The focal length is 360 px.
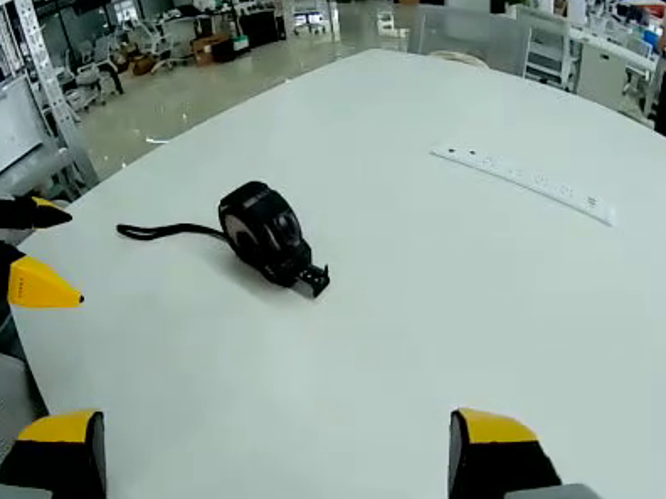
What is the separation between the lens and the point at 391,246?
373 mm

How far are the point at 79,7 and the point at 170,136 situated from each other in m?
4.198

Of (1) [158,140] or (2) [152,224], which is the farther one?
(1) [158,140]

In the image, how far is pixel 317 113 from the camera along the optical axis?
64.6cm

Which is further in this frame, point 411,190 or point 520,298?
point 411,190

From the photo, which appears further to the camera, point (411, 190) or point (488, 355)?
point (411, 190)

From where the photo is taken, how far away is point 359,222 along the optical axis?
403mm

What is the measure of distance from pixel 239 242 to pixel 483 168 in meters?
0.356

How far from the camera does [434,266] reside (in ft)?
1.145

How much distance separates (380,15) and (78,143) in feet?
18.241

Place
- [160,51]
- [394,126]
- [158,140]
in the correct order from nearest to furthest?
1. [394,126]
2. [158,140]
3. [160,51]

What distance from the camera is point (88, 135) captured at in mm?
2904

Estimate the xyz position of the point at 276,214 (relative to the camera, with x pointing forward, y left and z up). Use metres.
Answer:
(0.306, 0.049, 0.031)

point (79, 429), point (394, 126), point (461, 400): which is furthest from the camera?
point (394, 126)

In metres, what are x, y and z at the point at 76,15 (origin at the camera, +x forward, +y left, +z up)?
(3.657, 3.921, 3.826)

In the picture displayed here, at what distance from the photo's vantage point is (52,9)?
3.308 metres

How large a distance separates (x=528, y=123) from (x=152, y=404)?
74.1cm

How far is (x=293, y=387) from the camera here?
26.4cm

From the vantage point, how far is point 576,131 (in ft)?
1.907

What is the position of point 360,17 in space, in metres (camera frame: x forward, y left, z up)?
(4.902, -0.580, 3.742)

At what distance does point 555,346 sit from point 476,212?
0.626 ft

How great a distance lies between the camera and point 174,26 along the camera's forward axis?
412.9cm

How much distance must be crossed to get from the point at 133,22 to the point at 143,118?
9.722 feet
